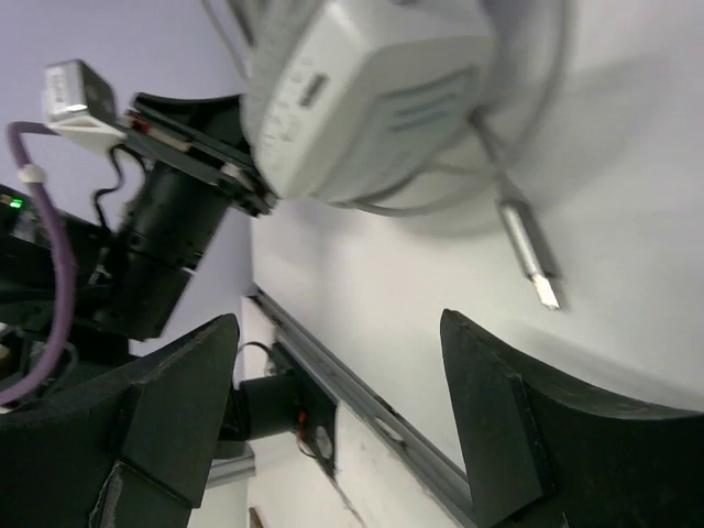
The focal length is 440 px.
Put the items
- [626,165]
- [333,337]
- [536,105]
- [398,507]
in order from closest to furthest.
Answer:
[626,165] → [536,105] → [398,507] → [333,337]

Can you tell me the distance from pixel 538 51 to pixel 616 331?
110mm

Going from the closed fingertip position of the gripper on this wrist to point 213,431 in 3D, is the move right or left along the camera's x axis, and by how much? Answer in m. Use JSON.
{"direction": "left", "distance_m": 0.035}

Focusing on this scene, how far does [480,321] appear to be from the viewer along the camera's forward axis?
21.2 cm

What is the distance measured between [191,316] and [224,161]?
19.03 inches

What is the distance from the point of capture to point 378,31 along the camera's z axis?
0.114 m

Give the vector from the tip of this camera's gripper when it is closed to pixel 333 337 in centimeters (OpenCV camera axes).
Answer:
(-1.3, 4.3, 23.8)

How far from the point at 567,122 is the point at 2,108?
66.9 cm

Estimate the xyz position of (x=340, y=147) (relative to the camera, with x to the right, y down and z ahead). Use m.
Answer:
(-0.005, -0.039, 0.144)

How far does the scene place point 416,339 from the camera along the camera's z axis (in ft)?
0.871

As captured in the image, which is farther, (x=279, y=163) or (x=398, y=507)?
(x=398, y=507)

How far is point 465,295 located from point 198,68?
58.3cm

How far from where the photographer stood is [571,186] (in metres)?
0.160

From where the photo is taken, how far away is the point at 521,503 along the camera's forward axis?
0.264 ft

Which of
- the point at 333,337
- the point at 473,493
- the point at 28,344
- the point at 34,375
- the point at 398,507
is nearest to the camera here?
the point at 473,493

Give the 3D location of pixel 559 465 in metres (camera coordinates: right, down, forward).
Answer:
(0.031, 0.030, 0.065)

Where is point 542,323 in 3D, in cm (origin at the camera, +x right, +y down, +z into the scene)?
(7.7, 2.3, 17.7)

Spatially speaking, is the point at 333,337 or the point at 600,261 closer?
the point at 600,261

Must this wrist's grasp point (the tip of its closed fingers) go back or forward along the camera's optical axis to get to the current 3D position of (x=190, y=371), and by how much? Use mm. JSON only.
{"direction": "back", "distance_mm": 43}

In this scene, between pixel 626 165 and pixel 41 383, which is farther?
pixel 41 383

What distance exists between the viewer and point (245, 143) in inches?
10.69

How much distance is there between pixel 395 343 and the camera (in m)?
0.288

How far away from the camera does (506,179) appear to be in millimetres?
189

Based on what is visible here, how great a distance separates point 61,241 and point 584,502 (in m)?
0.253

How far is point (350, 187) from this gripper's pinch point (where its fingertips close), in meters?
0.053

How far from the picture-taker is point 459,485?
0.237 m

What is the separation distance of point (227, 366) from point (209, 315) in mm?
596
